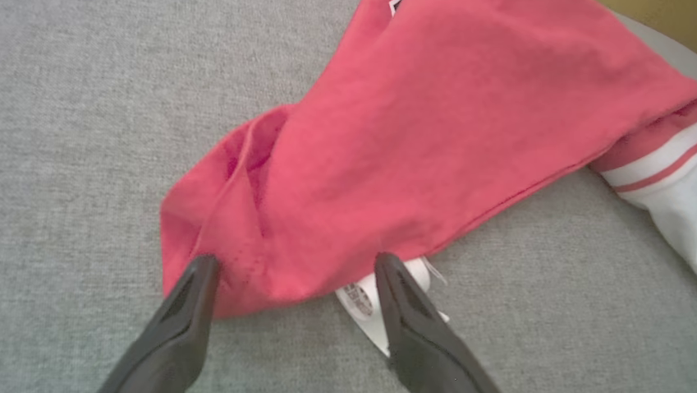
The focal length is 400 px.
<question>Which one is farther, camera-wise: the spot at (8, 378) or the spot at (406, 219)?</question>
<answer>the spot at (406, 219)</answer>
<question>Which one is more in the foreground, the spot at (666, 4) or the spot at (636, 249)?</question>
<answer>the spot at (636, 249)</answer>
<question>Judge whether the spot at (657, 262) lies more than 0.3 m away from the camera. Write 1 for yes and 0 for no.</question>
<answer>0</answer>
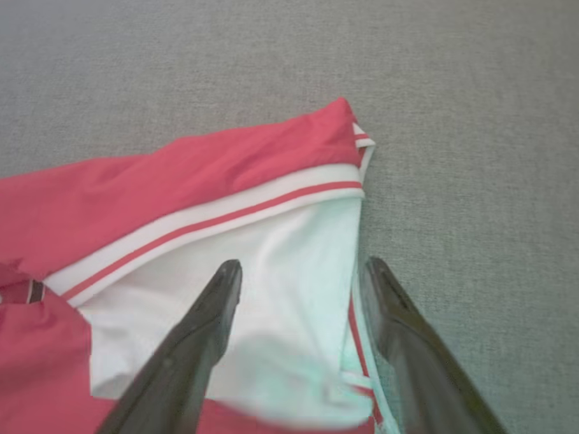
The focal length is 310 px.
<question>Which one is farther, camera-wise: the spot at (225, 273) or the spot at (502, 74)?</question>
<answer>the spot at (502, 74)</answer>
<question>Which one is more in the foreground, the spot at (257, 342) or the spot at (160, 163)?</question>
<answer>the spot at (257, 342)</answer>
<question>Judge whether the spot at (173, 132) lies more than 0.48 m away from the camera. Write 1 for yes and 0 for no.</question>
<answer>0</answer>
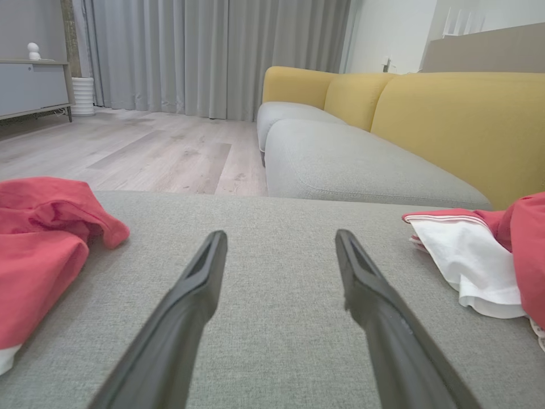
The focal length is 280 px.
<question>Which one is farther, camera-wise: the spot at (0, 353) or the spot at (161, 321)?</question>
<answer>the spot at (0, 353)</answer>
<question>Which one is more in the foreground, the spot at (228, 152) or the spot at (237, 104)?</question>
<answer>the spot at (228, 152)</answer>
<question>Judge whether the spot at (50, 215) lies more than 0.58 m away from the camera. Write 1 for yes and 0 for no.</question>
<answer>0</answer>
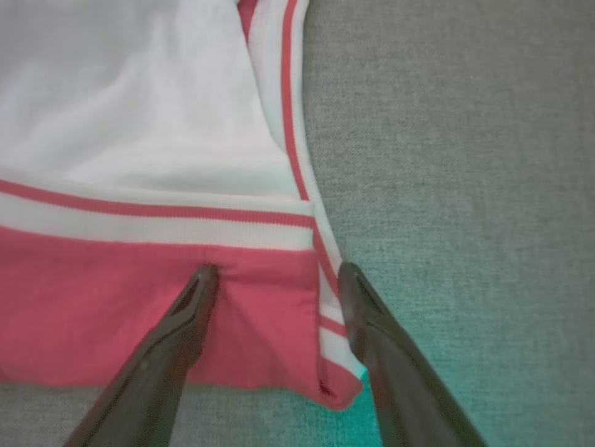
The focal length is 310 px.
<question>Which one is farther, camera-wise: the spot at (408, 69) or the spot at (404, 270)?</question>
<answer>the spot at (408, 69)</answer>
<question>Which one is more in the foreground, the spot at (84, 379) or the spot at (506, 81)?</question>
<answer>the spot at (84, 379)</answer>
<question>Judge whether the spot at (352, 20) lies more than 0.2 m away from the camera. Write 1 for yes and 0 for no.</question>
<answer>0</answer>
